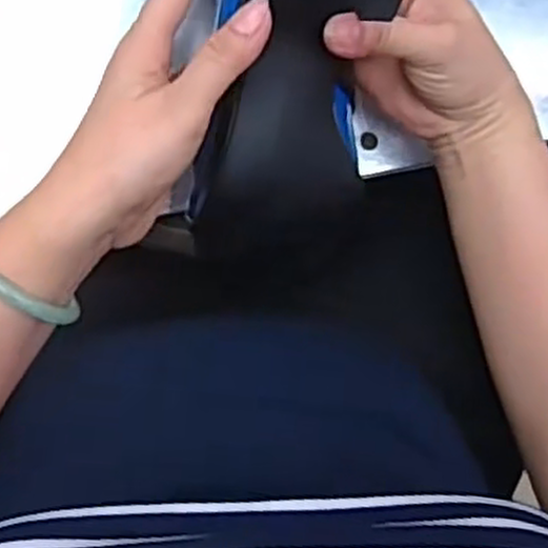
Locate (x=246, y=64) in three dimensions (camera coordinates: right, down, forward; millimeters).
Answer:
(-12, -90, 344)

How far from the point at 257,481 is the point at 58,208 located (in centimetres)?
15.4

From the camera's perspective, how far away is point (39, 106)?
451 mm

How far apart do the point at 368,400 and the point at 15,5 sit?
0.928 ft

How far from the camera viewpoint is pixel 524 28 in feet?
1.584

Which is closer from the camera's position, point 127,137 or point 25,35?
point 127,137

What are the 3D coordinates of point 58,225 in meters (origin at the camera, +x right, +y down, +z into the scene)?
(-0.086, -0.020, 0.323)

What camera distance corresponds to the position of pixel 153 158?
0.326 meters

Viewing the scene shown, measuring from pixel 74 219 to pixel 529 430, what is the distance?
9.99 inches

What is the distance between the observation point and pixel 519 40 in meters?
0.484

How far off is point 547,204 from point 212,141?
6.64 inches

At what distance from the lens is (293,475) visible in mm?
384

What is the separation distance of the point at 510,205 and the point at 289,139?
0.383 ft

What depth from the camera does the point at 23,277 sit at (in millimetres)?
328

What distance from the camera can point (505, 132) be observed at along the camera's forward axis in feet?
1.342

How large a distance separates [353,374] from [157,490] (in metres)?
0.108

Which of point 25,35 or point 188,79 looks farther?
point 25,35

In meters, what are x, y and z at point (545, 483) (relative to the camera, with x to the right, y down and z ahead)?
(0.136, 0.103, 0.431)

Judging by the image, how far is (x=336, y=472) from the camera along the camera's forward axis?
0.384m

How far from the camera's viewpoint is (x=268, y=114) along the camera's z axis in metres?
0.375
